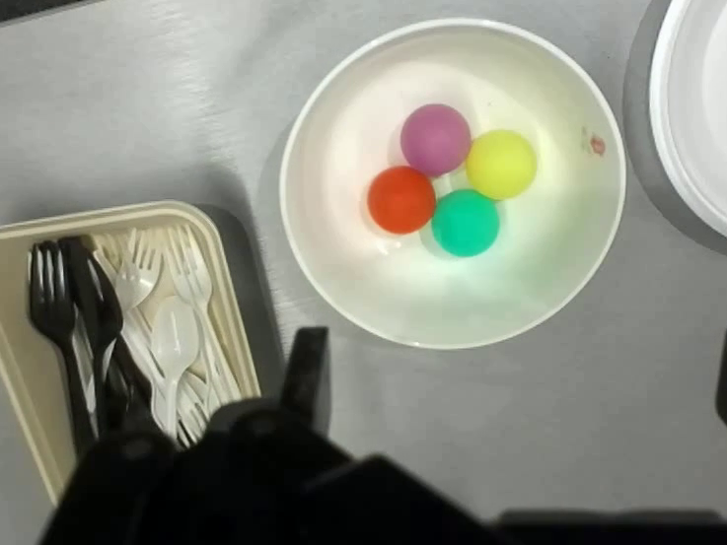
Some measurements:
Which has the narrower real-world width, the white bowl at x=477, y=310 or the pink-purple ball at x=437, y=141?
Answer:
pink-purple ball
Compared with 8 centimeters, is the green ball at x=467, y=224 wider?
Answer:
no
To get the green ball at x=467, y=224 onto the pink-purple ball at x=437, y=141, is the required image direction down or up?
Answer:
up
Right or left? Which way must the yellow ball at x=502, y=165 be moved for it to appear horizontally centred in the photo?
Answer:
left
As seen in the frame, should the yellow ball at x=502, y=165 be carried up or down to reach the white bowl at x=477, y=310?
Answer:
down
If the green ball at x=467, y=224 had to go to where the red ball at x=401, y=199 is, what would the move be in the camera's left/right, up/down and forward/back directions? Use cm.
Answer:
3.8 left, then 1.4 up, then 0.0 back
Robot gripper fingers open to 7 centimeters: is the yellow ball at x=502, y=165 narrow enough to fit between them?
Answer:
yes
